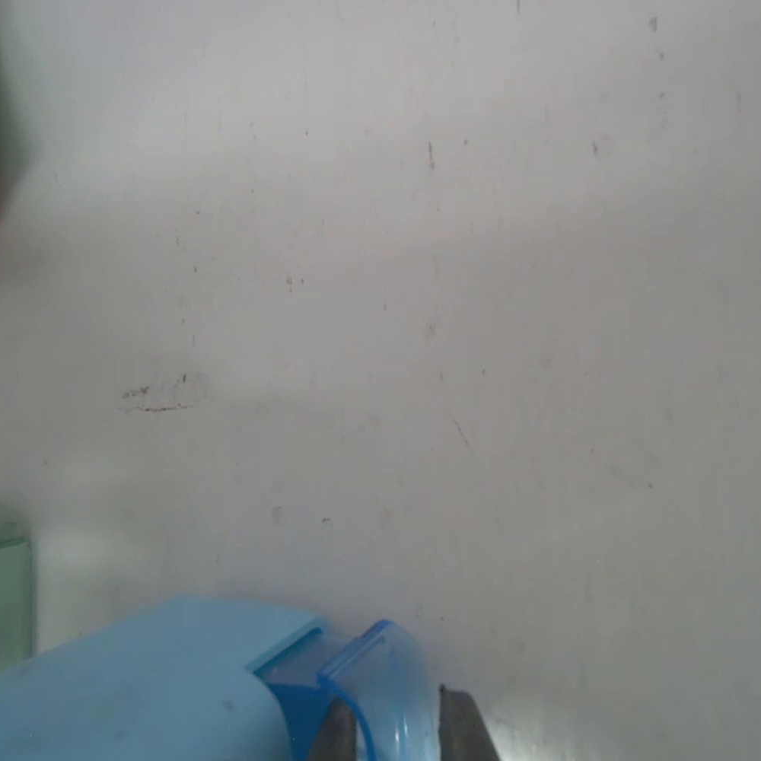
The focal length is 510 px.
What's the camera's distance to the tray near (x=393, y=679)? Roughly is fine.
Answer: approx. 4 in
